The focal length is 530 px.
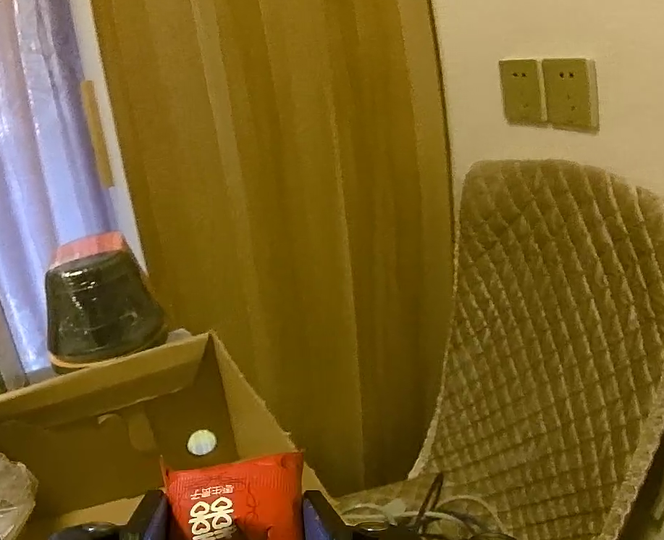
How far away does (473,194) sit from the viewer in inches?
29.78

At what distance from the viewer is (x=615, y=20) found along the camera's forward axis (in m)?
0.515

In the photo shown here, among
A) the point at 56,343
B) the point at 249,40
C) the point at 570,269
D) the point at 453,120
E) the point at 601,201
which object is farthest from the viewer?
the point at 453,120

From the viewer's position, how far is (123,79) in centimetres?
64.2

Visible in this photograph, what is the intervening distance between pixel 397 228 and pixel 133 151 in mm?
424

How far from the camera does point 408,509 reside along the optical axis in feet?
2.579

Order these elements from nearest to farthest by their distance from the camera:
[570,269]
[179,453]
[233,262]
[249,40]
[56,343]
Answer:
[179,453] < [56,343] < [570,269] < [249,40] < [233,262]

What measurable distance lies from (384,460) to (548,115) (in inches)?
27.07

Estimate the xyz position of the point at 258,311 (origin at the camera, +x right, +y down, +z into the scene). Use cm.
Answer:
(-10.9, 6.1, 80.3)

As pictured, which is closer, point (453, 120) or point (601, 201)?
point (601, 201)

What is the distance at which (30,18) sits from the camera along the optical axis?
1.188m

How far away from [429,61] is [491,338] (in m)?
0.438

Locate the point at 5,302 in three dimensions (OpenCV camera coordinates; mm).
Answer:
(-903, 62, 1318)

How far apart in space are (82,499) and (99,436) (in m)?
0.068

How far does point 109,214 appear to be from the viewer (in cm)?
140.1

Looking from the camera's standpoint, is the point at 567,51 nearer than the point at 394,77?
Yes

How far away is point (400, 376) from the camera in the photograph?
0.957m

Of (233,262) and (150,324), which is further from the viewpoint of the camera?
(233,262)

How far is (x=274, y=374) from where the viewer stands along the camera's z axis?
0.843m

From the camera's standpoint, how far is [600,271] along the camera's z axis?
56.6 cm

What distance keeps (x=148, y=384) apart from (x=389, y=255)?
54.6cm

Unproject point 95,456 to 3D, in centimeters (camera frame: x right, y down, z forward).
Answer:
(-19.2, 15.0, 39.5)

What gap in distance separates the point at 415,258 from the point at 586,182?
1.225 ft
